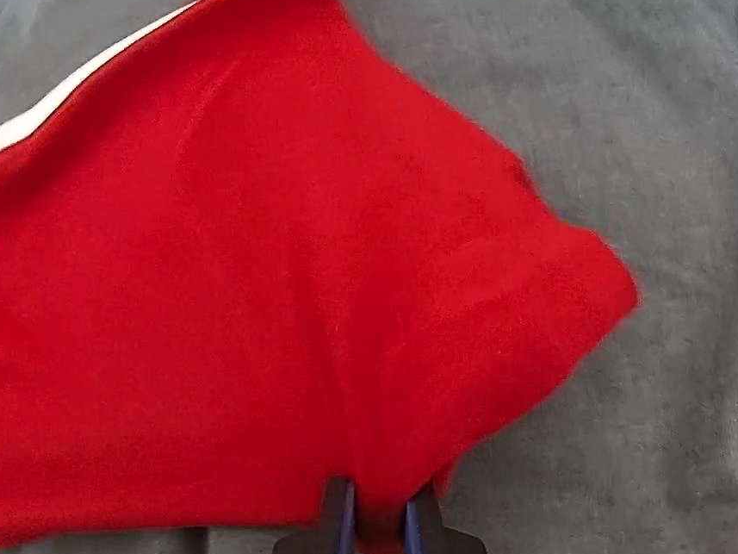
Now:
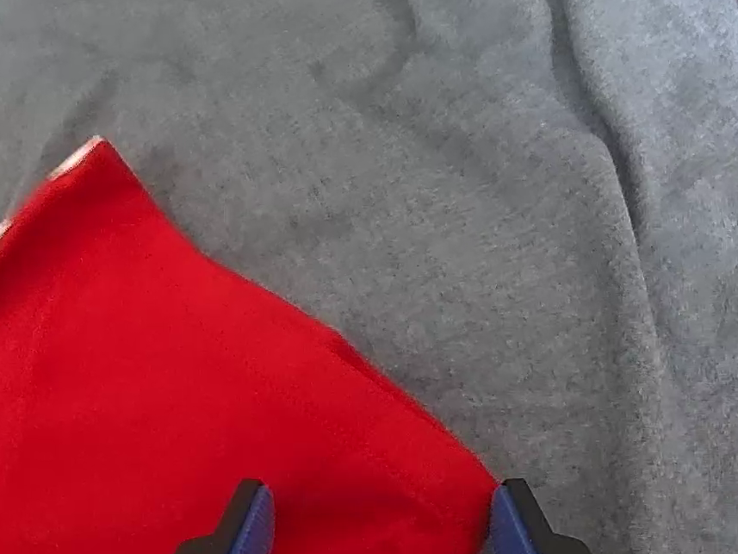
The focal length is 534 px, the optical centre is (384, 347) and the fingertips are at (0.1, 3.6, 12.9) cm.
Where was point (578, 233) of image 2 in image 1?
[734, 152]
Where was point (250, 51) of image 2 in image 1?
out of view
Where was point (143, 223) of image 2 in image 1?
[345, 29]
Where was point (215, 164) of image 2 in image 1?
[423, 0]
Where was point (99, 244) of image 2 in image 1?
[296, 35]
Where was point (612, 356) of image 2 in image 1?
out of view
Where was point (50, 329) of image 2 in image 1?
[222, 96]
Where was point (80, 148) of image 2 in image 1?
out of view
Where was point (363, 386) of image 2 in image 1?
[533, 208]
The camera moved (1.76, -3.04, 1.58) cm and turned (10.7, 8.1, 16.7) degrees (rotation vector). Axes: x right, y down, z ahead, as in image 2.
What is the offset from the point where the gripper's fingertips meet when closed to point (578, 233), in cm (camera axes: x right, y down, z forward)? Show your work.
In image 1: (734, 152)
Lens distortion: too large to triangulate
Depth ≈ 15.8 cm
Right of the camera ≈ 6.1 cm
Down from the camera ≈ -3.6 cm
Offset = (right, down, depth) - fingertips = (6.1, -3.6, 15.8) - (0.1, 3.6, 12.9) = (6.0, -7.2, 2.9) cm
Would the fingertips close on that exact spot? no
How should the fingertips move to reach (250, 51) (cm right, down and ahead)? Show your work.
In image 1: out of view, so can't triangulate
Depth ≈ 22.6 cm
Right of the camera ≈ -6.5 cm
Down from the camera ≈ -14.4 cm
Offset = (right, down, depth) - fingertips = (-6.5, -14.4, 22.6) - (0.1, 3.6, 12.9) = (-6.6, -18.0, 9.7) cm
Would the fingertips close on that exact spot? no
